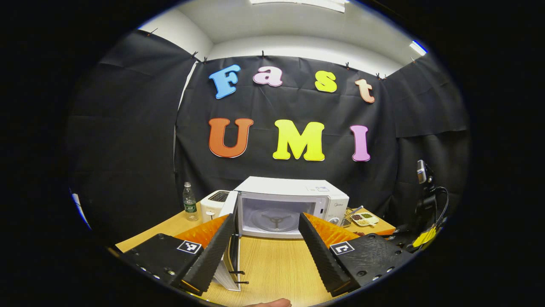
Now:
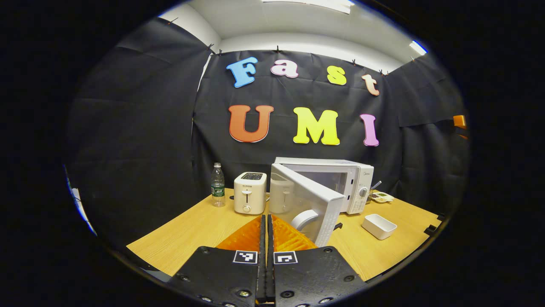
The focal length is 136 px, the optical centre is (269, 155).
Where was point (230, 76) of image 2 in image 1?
[213, 87]
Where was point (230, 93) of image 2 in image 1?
[212, 104]
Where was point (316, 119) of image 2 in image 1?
[300, 133]
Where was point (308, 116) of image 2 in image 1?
[291, 129]
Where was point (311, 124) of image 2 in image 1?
[293, 138]
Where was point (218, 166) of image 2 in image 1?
[188, 185]
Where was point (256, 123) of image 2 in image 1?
[235, 137]
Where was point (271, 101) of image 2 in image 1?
[251, 113]
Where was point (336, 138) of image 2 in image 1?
[321, 153]
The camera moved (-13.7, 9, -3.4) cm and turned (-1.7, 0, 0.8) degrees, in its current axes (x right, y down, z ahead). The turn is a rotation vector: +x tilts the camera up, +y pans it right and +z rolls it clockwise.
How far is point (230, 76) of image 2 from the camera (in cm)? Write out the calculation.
In image 1: (213, 87)
Lens distortion: too large to triangulate
Depth by eye ≈ 88.6 cm
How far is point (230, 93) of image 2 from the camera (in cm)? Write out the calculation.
In image 1: (212, 104)
Lens distortion: too large to triangulate
Depth by eye ≈ 88.6 cm
